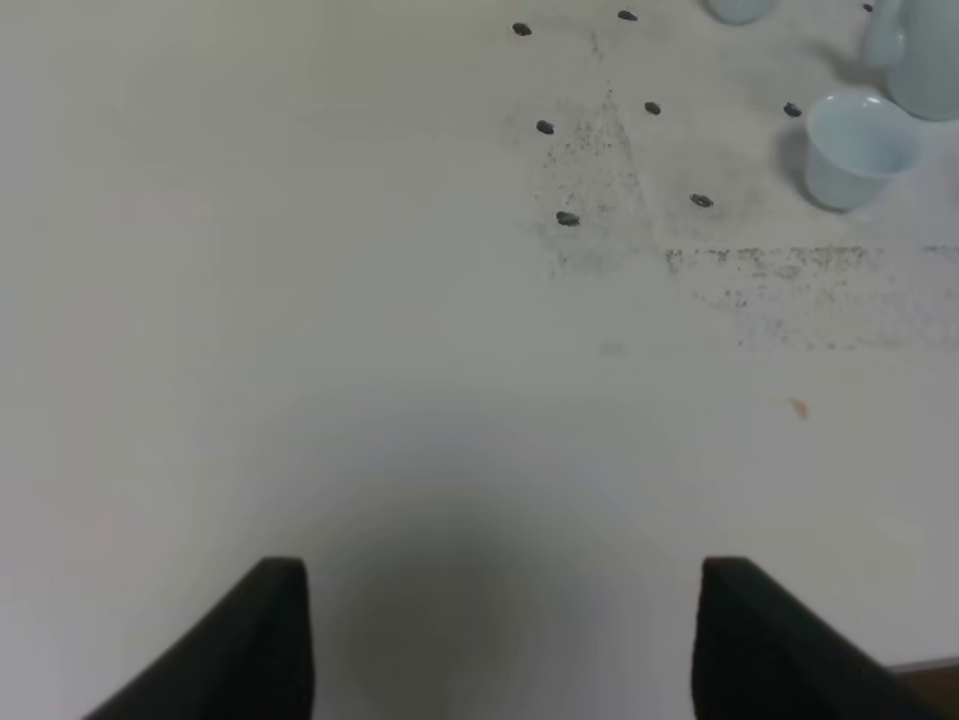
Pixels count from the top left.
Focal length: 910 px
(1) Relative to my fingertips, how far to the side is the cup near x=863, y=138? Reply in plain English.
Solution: Estimate: 7 in to the right.
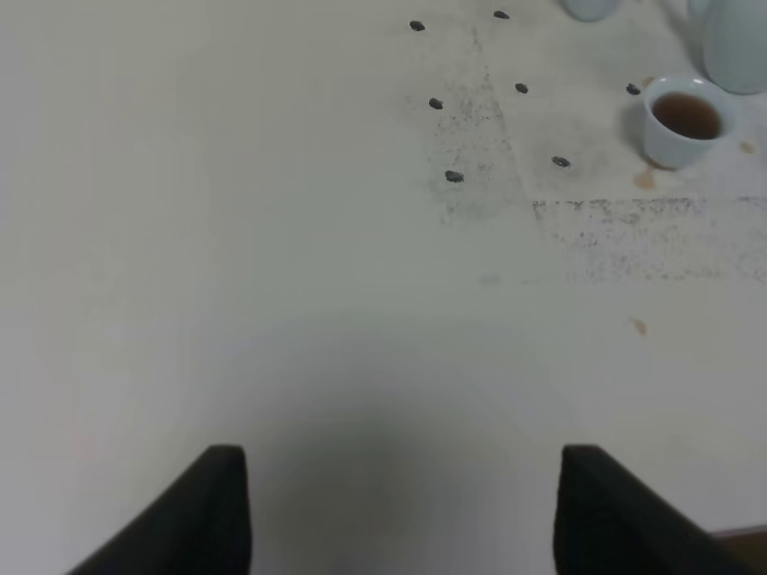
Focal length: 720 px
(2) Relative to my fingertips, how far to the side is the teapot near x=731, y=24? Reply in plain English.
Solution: Estimate: 8 in to the right.
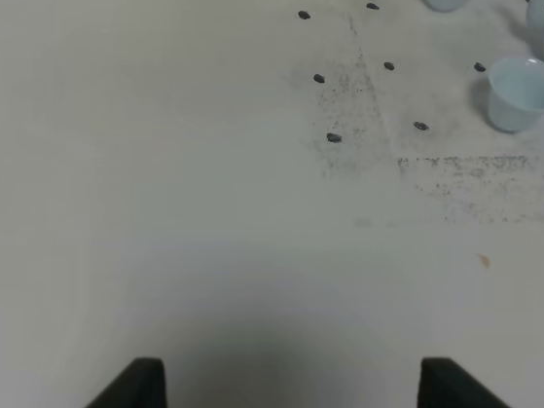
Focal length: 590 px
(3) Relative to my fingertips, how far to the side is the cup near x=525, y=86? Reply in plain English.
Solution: Estimate: 7 in to the right.
